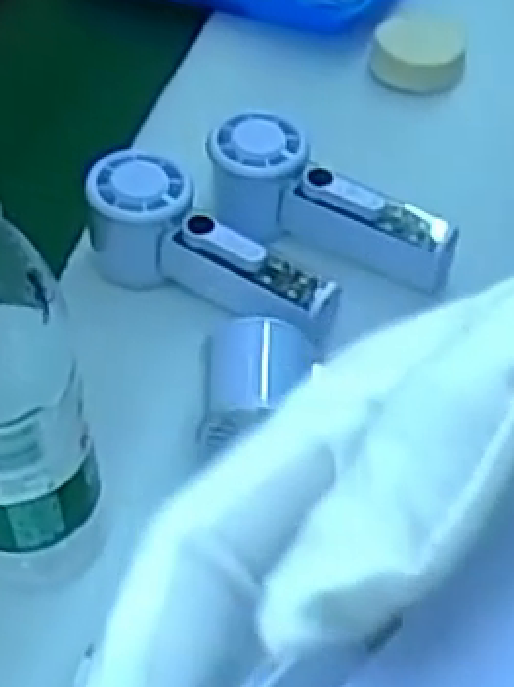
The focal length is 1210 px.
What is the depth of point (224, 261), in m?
0.640
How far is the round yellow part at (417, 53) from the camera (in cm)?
84.8
